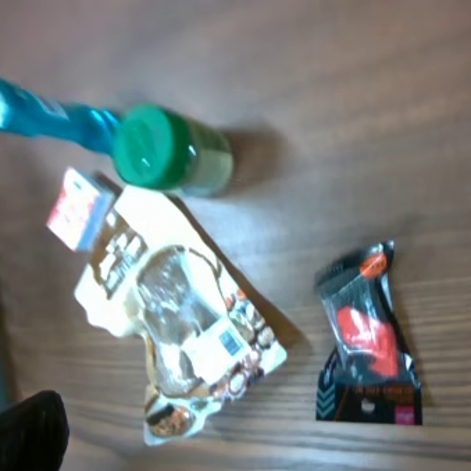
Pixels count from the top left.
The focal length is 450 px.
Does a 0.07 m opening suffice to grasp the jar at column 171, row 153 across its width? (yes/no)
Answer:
yes
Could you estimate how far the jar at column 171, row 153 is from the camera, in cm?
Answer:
It's about 33 cm away.
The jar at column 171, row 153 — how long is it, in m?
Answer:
0.10 m.
